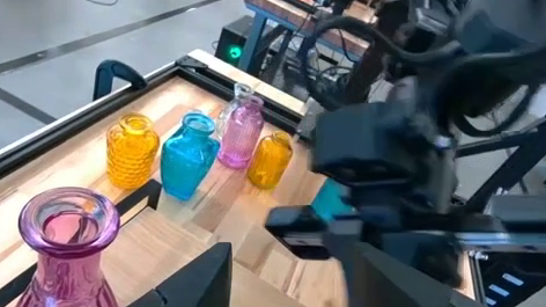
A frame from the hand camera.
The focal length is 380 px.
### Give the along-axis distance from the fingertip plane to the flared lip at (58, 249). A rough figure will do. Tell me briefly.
Estimated 17mm.

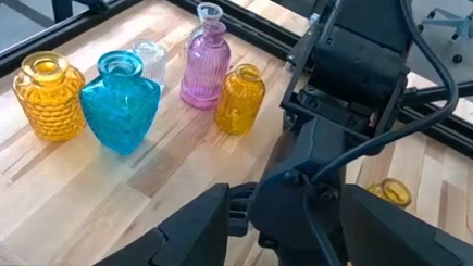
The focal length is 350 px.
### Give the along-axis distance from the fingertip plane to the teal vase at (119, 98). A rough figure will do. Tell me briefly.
Estimated 277mm.

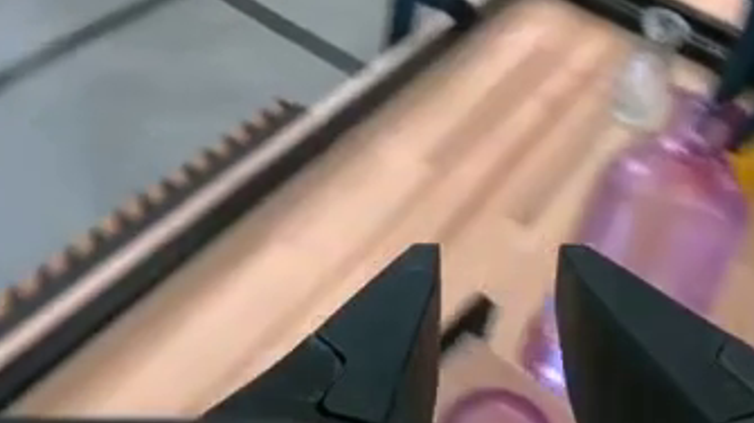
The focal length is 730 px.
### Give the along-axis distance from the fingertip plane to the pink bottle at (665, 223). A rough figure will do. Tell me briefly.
Estimated 156mm.

